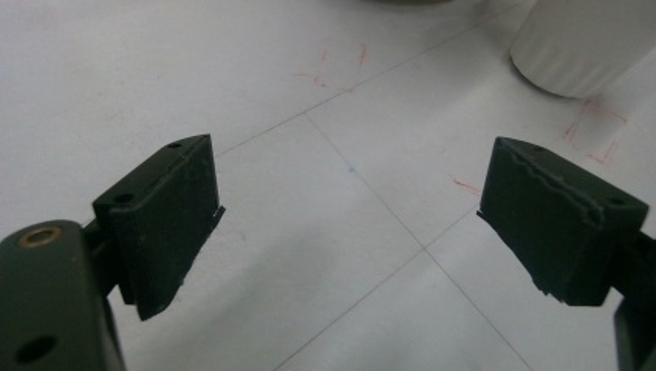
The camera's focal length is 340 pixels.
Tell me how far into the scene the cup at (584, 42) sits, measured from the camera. roughly 6.7in
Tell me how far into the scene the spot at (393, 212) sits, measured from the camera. roughly 6.1in
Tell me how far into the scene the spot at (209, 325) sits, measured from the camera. roughly 4.9in
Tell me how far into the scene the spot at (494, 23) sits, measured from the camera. roughly 9.2in
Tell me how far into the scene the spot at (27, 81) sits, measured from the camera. roughly 6.8in
